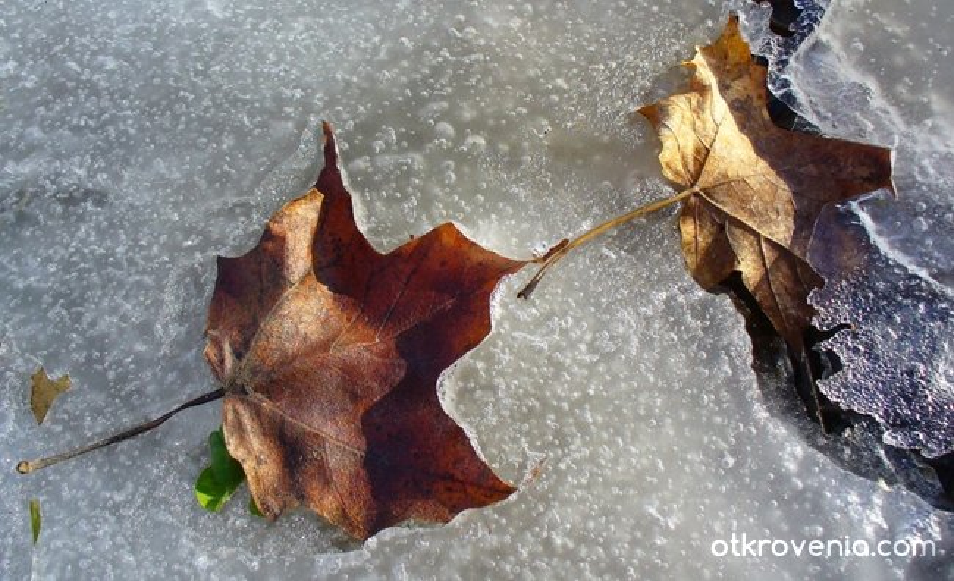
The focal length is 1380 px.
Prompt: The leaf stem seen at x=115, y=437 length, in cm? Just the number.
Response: 5.9

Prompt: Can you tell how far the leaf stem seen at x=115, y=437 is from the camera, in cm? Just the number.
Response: 37.1

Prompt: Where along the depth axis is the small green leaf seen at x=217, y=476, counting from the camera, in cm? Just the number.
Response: 36.6

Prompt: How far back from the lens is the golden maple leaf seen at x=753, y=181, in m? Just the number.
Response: 0.390

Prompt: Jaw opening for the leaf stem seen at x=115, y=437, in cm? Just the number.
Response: 0.2

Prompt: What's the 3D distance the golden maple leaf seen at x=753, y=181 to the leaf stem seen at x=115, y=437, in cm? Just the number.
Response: 19.0

